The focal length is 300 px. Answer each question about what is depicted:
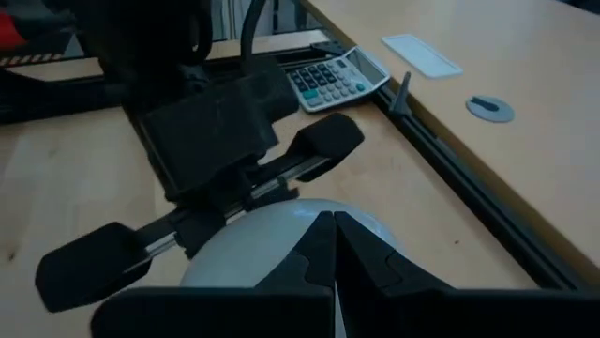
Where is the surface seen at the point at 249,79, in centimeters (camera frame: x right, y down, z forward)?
(-2.4, -4.1, 13.8)

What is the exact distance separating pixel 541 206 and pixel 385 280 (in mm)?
395

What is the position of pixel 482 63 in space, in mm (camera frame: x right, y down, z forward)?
(355, -212, 603)

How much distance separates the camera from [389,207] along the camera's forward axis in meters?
0.35

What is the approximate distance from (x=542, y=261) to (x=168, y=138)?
347 mm

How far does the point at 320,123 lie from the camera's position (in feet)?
0.65

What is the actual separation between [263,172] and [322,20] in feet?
2.23

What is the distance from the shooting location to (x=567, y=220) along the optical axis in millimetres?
342

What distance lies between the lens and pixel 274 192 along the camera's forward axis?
0.19 meters

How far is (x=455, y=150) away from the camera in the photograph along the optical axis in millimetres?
434

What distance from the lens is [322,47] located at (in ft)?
1.88

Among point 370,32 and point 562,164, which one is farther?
point 370,32

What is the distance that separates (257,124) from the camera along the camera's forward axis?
0.441 ft

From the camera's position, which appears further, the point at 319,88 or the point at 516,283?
the point at 319,88

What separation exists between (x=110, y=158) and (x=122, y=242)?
0.29m

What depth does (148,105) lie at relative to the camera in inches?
6.85

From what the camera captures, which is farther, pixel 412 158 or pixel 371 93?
pixel 371 93

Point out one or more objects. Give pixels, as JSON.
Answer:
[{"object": "dome", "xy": [272, 238]}]
